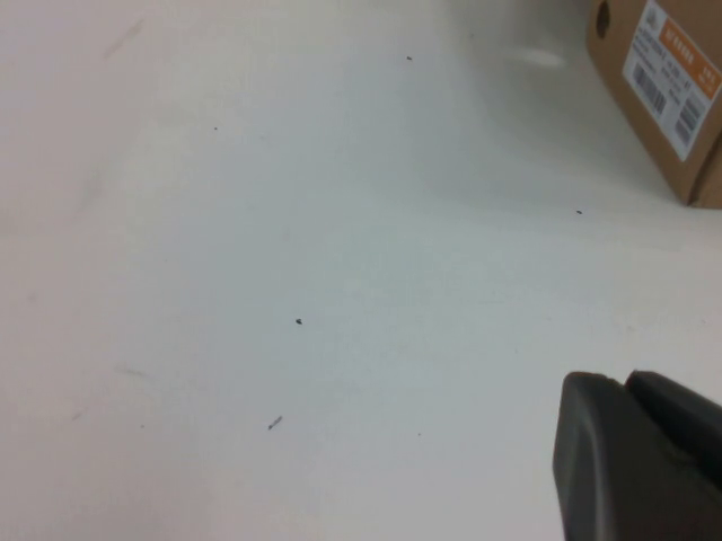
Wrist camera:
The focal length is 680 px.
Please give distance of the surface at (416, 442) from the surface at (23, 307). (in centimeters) Just about 16.4 cm.
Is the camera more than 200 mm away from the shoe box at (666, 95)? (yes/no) Yes.
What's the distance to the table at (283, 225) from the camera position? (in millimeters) The table at (283, 225) sits about 326 mm away.
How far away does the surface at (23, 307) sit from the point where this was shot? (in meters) Its depth is about 0.274 m.
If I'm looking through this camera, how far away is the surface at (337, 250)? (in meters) The surface at (337, 250) sits about 0.316 m away.
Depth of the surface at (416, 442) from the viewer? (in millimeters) Somewhere near 243 mm.
